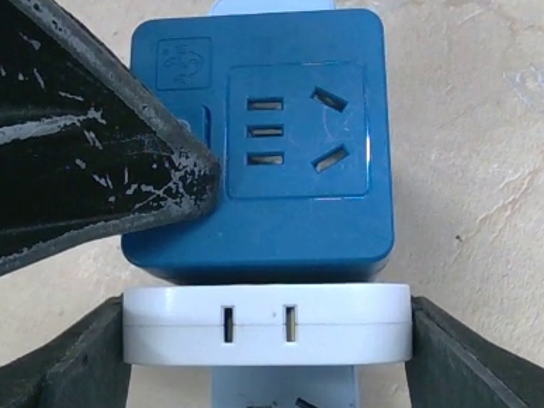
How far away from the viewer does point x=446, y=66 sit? roughly 22.1 cm
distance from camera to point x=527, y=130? roughly 21.0 cm
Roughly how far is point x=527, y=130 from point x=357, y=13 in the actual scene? roughly 10.1 cm
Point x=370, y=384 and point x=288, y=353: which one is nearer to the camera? point x=288, y=353
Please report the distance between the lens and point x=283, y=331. roughly 12.2 cm
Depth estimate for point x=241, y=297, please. roughly 12.4 cm
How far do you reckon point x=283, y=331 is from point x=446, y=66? roughly 13.9 cm
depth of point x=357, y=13 roughly 13.8 cm
